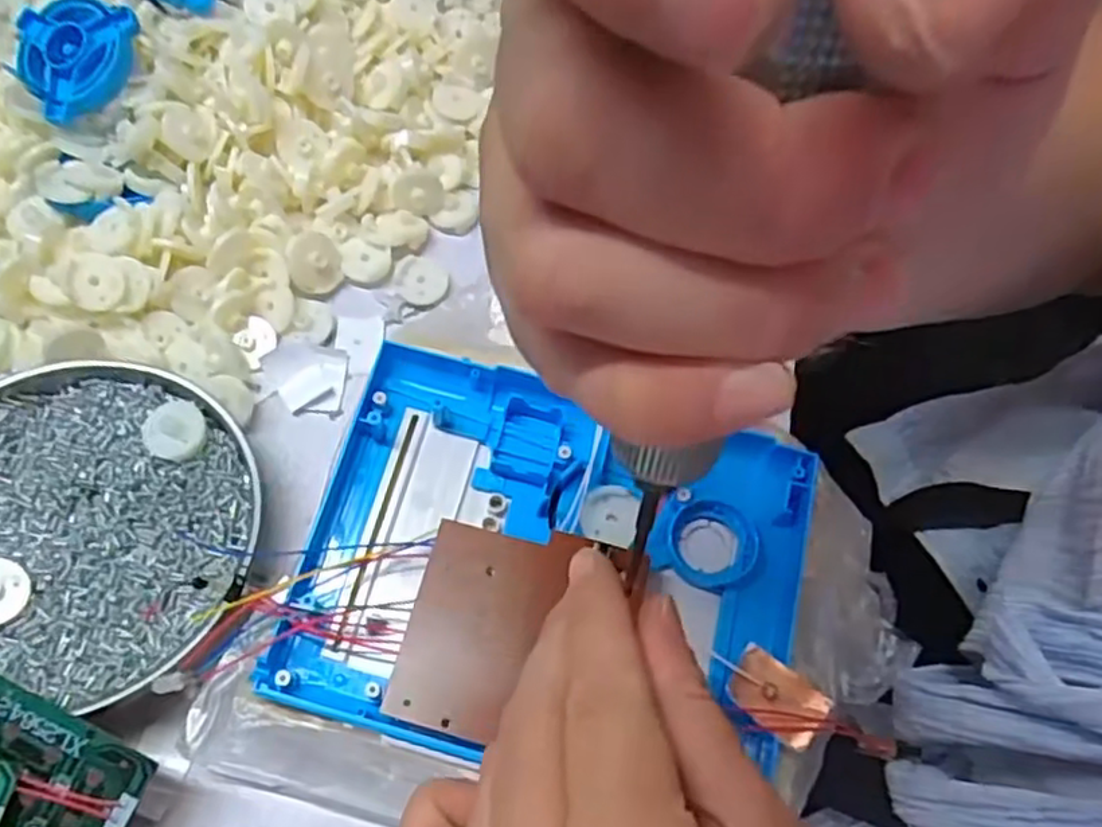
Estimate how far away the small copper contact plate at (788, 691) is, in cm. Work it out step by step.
Edge pixels: (743, 652), (833, 729)
True size ~ 3.7 cm
Apparent size = sqrt((833 - 743)**2 + (729 - 652)**2) = 118 px
Focal length ~ 810 px
Depth = focal length * true size / apparent size = 810 * 3.7 / 118 = 25.4 cm
